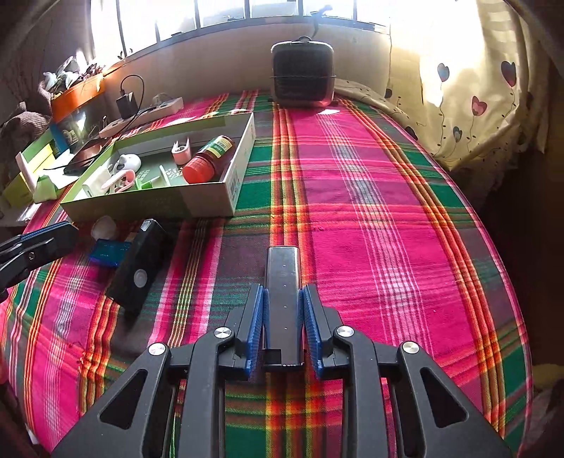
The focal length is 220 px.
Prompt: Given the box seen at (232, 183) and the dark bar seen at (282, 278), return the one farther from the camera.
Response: The box.

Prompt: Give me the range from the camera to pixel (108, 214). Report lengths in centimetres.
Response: 17.5 centimetres.

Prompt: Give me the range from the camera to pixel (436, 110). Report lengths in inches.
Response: 12.9 inches.

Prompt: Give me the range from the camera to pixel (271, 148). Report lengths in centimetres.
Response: 24.6 centimetres.

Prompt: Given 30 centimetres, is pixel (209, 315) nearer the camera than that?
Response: Yes.

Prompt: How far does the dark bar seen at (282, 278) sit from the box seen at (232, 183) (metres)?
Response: 0.088 metres.

